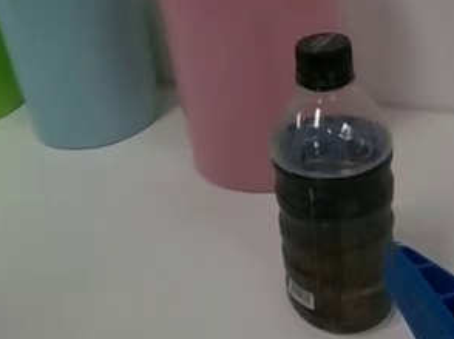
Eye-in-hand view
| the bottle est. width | 2.6 inches |
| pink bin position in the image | (x=252, y=34) |
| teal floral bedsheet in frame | false |
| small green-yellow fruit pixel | not in frame |
